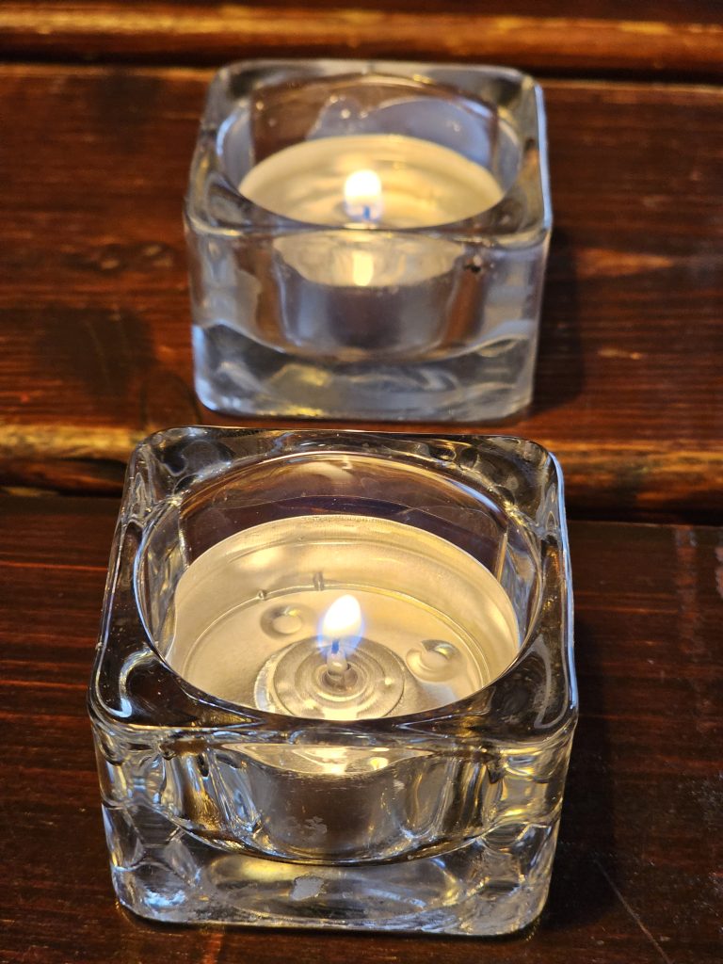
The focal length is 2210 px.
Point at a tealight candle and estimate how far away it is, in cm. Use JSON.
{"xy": [338, 663], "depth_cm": 24.6}
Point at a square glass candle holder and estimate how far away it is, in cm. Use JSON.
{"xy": [336, 679], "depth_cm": 24.7}
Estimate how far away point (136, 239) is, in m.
0.328
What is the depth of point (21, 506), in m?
0.278
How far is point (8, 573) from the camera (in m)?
0.268
